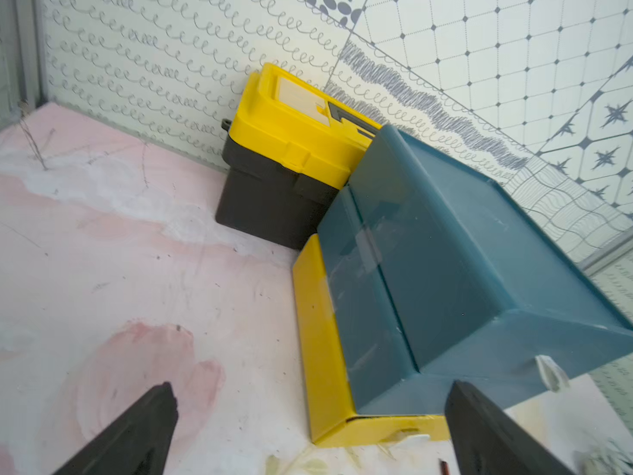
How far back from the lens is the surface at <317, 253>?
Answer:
approx. 0.357 metres
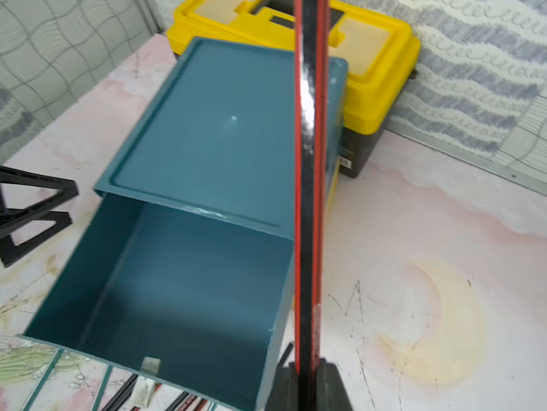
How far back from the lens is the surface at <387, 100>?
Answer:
approx. 0.391 metres
